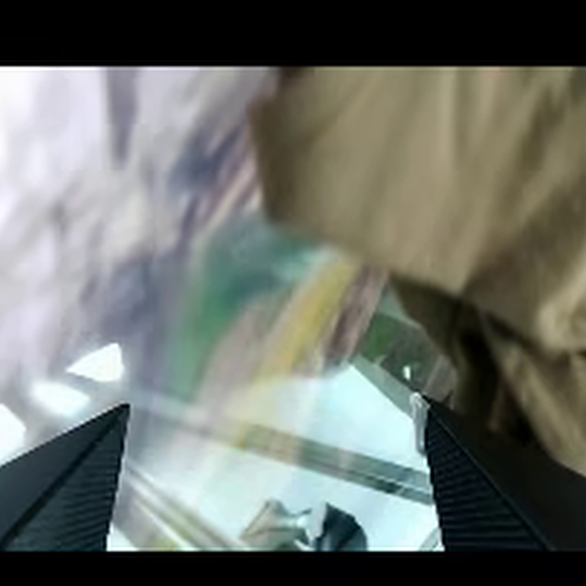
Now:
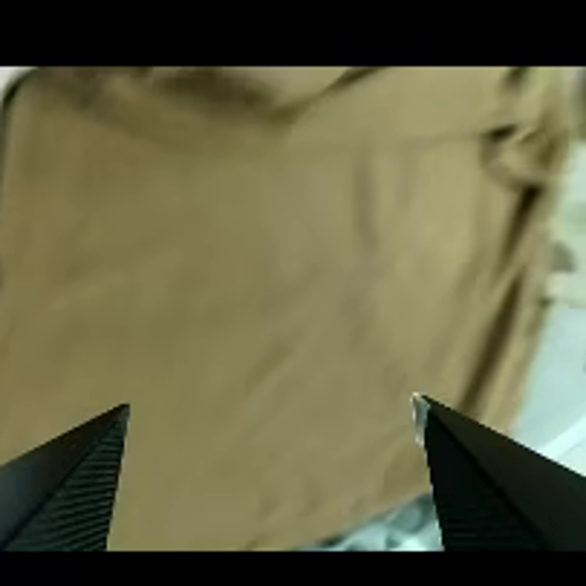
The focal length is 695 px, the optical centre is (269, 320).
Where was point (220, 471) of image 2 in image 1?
out of view
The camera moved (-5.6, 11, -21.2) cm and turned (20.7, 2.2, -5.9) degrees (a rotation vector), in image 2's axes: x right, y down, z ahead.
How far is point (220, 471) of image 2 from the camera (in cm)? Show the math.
In image 1: out of view, so can't triangulate
Depth ~ 39.3 cm
